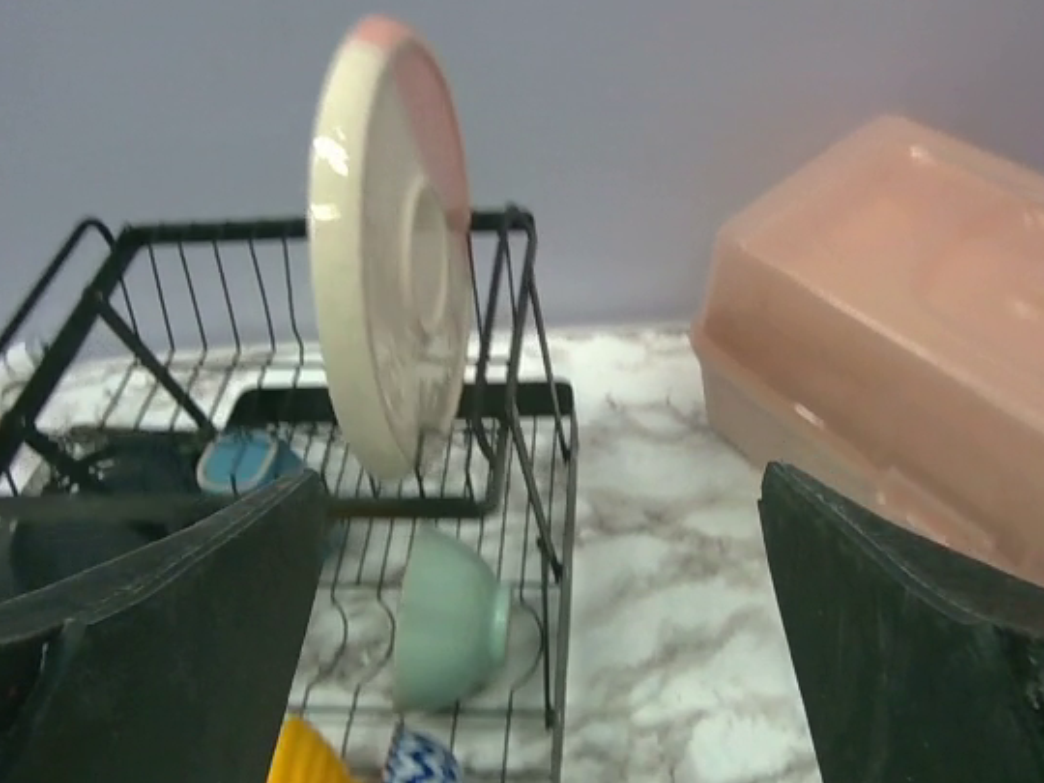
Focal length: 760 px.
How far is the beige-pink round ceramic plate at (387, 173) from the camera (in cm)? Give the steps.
Physical size ≈ 18.4 cm
Edges: (381, 17), (398, 475)
Size in pixels = √((398 − 381)² + (475 − 17)²) = 458 px
Distance from the camera = focal length × physical size ÷ size in pixels = 760 × 18.4 ÷ 458 = 30.5 cm
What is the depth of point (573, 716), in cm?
50.9
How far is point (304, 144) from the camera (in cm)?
59.3
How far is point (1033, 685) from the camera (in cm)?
6.1
